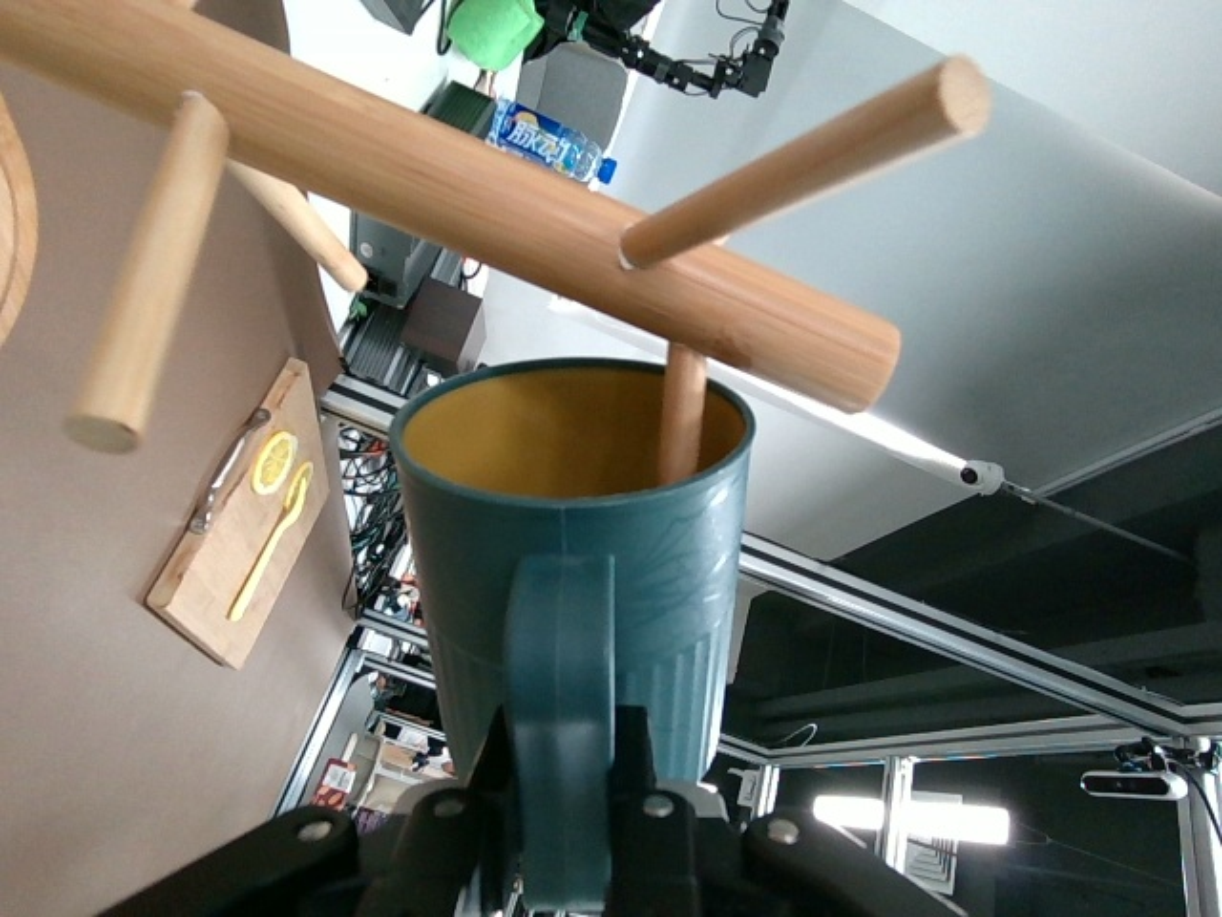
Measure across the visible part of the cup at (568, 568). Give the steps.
True size ≈ 6.5 cm
Opposite edges: (416, 566), (735, 571)
Size in pixels = √((735 − 416)² + (571 − 566)²) = 319 px
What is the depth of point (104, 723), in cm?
56.5
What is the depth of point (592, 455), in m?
0.198
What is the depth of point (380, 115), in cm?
15.3
